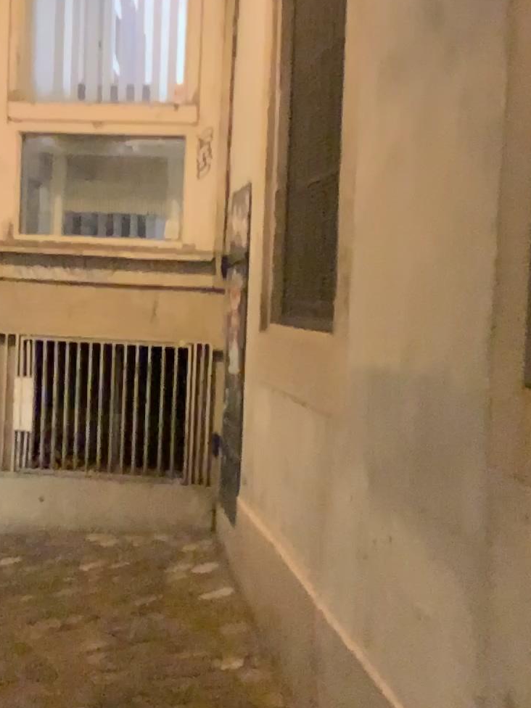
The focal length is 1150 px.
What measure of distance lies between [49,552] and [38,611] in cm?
73

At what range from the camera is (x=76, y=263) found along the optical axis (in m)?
4.85

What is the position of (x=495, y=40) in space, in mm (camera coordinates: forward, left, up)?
(1635, -330, 449)

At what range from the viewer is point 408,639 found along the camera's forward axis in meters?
2.00

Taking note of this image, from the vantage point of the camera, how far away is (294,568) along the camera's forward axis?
2.99 meters

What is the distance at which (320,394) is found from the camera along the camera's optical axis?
9.13ft

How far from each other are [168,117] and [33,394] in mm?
1310

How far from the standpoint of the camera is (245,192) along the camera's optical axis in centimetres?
406

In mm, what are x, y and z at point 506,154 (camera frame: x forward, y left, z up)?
(1594, -336, 278)

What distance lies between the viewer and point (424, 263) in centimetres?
196

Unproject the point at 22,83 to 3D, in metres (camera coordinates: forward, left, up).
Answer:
(4.96, 1.04, 1.16)

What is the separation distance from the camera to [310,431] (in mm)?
2888

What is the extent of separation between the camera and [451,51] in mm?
1817

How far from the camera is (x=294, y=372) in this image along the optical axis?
3166 mm
